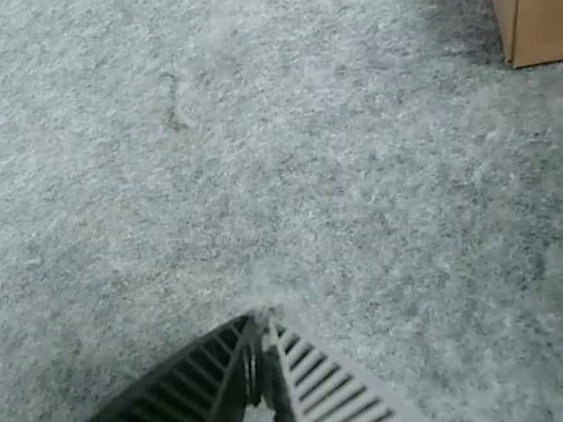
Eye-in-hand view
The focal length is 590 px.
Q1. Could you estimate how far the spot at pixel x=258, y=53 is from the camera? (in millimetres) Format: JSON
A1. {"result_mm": 291}

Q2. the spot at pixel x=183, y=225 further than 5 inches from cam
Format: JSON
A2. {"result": true}

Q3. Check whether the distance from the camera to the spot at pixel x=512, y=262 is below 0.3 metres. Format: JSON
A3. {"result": true}

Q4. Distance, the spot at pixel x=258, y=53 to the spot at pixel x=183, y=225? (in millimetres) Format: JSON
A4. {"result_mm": 101}

